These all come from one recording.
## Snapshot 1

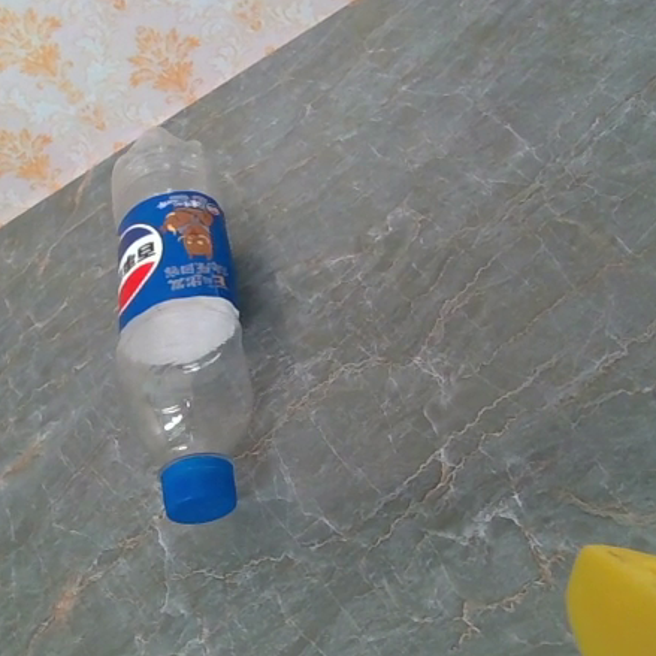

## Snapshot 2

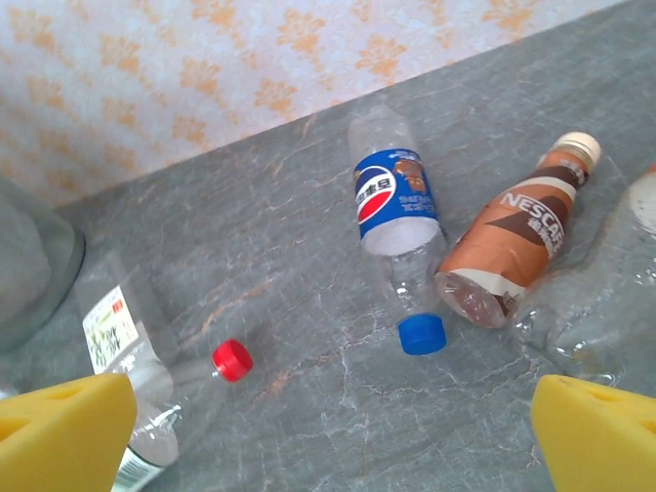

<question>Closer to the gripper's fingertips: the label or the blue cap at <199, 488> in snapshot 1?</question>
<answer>The blue cap.</answer>
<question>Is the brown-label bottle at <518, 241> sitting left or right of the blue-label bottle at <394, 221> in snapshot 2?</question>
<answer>Right.</answer>
